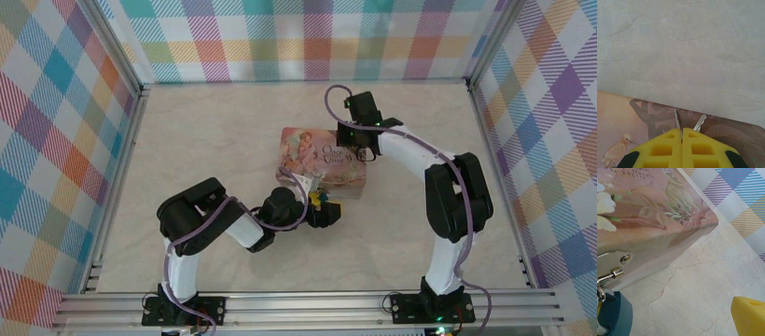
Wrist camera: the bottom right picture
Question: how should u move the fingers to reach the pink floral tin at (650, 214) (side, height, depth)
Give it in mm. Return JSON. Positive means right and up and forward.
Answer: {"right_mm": -12, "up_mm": 59, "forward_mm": 5}

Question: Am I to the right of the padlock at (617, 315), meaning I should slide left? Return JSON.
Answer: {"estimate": true}

